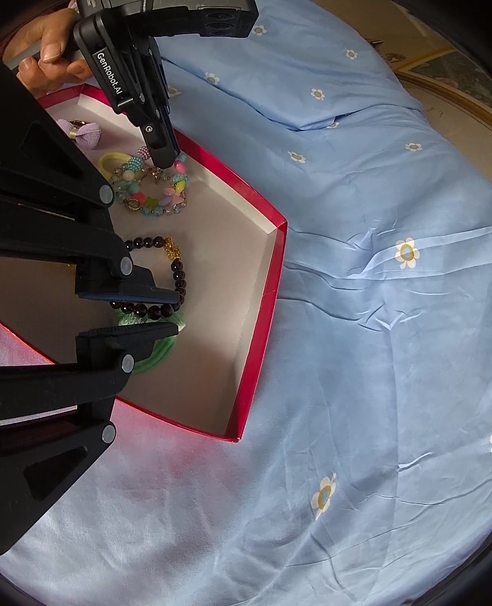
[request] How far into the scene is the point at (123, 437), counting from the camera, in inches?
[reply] 3.9
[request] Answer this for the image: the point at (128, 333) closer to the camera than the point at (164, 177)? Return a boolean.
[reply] true
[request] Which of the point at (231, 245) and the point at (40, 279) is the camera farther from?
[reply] point at (231, 245)
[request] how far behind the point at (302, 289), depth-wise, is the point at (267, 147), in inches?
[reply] 5.5
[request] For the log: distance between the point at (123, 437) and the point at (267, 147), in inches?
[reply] 19.1
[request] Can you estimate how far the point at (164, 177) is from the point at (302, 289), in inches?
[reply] 6.8
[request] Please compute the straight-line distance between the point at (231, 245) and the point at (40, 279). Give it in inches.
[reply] 5.9
